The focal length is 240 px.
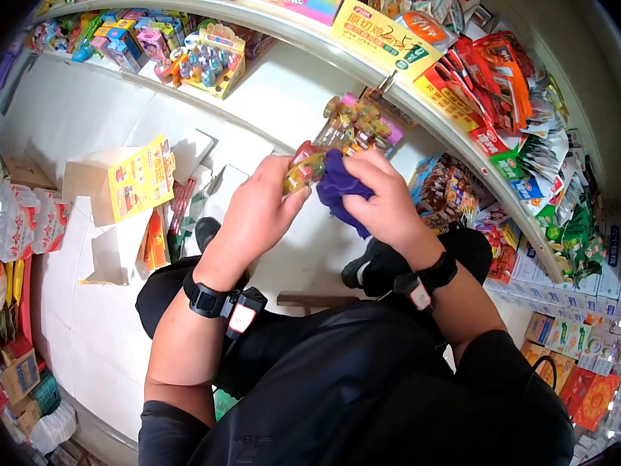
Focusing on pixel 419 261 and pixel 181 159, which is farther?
pixel 181 159

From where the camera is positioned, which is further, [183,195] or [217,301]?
[183,195]

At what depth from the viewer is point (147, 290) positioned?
1.012ft

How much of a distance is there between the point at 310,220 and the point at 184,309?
0.641 metres

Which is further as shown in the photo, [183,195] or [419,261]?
[183,195]

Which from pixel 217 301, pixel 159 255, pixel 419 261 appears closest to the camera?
pixel 217 301

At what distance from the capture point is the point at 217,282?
0.249 metres

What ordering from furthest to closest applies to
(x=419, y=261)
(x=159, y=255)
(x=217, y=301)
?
1. (x=159, y=255)
2. (x=419, y=261)
3. (x=217, y=301)

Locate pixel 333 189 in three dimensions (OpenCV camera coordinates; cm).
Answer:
(2.7, -5.4, 28.8)

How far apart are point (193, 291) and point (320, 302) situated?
2.142ft

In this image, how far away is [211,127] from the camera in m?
0.792

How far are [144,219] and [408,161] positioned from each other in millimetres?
908

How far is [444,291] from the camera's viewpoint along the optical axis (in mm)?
291

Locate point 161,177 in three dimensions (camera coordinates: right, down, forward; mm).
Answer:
(-471, -176, 631)

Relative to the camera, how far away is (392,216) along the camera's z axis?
269 mm

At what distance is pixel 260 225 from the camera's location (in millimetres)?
256

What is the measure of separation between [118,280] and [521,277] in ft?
5.109

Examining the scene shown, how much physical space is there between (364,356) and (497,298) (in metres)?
1.401

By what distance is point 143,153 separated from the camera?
0.626 m

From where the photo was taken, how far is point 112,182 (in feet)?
2.093

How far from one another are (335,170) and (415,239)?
0.129m

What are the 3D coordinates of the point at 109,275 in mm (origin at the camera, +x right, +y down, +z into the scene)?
(-686, 140, 587)

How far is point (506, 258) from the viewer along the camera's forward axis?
2.456 ft
